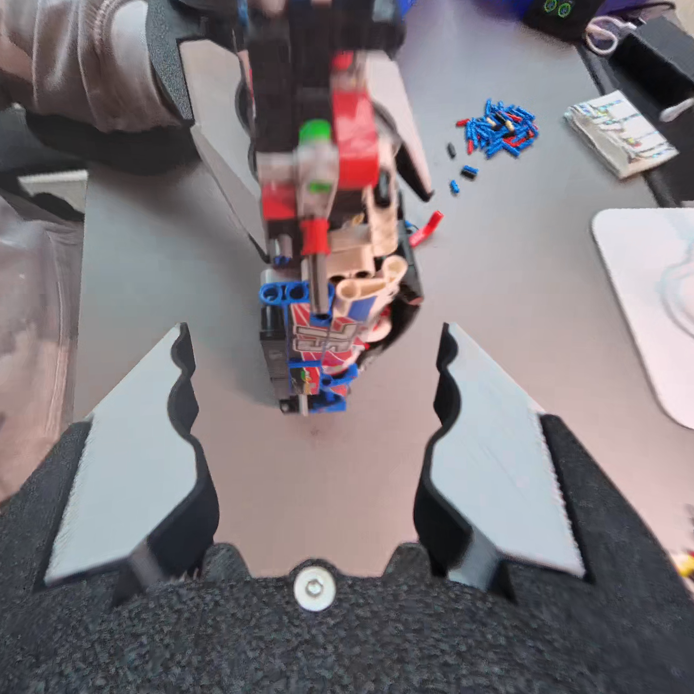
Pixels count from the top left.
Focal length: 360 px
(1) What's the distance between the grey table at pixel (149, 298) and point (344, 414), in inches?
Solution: 7.4 inches
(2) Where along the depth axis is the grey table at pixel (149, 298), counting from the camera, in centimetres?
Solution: 29.1 centimetres
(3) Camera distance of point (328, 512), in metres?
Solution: 0.258 metres
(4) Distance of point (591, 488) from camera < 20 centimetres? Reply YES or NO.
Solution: YES
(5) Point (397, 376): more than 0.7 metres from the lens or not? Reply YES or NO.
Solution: NO
